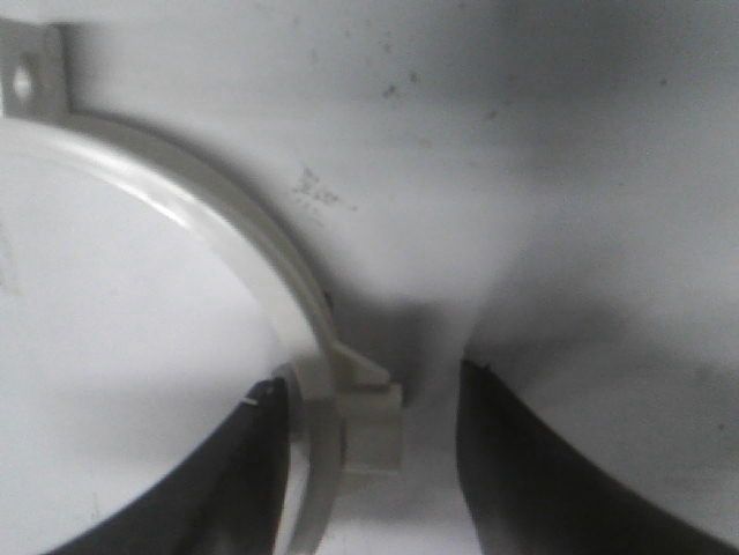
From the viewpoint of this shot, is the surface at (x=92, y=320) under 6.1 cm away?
No.
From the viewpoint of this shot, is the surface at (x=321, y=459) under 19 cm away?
Yes.
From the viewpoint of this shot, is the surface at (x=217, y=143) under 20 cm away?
Yes.
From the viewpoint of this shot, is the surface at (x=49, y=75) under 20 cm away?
Yes.
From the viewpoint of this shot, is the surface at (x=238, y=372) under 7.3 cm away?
No.
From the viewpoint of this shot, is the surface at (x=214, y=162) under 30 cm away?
Yes.
